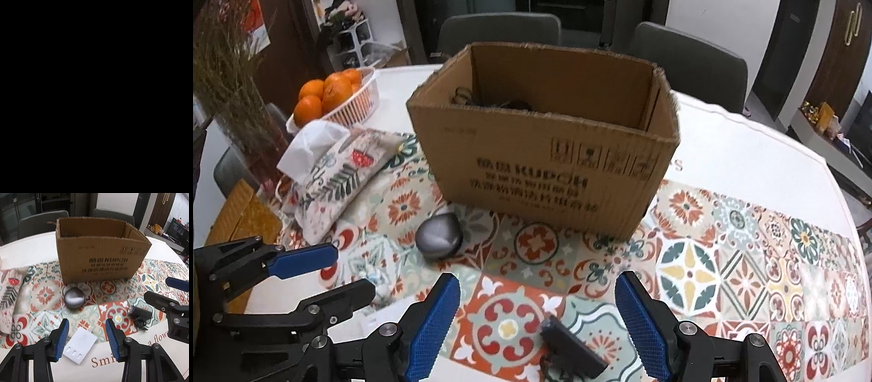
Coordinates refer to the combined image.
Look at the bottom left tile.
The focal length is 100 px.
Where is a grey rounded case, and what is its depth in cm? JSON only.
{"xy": [74, 297], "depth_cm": 23.6}
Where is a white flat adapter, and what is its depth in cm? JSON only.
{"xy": [80, 346], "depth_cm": 19.1}
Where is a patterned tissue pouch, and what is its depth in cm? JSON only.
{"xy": [2, 292], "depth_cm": 19.1}
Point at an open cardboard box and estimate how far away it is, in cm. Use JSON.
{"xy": [101, 257], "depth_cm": 21.1}
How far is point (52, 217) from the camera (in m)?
0.45
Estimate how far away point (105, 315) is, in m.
0.25
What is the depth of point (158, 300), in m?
0.10
